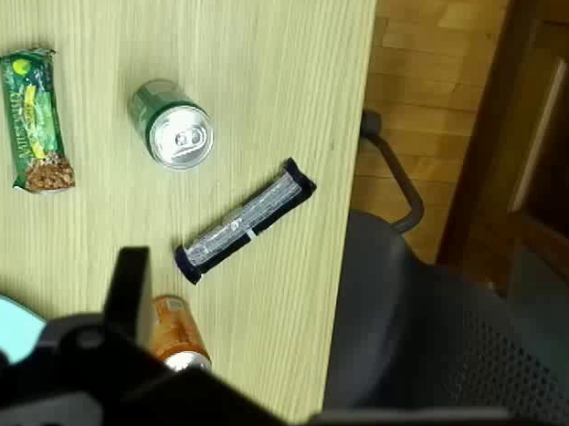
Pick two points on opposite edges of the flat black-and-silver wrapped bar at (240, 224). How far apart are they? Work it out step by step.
Physical size ~ 15.8 cm
Edges: (182, 271), (304, 174)
Size in the image = sqrt((304 - 182)**2 + (271 - 174)**2) = 156 px
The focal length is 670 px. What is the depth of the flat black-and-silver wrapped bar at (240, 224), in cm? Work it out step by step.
Depth = focal length * physical size / size in the image = 670 * 15.8 / 156 = 67.9 cm
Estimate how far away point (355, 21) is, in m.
0.635
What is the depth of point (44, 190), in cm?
60.8
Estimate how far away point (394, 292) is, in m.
1.091
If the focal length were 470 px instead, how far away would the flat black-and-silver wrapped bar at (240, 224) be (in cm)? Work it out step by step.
Depth = focal length * physical size / size in the image = 470 * 15.8 / 156 = 47.6 cm
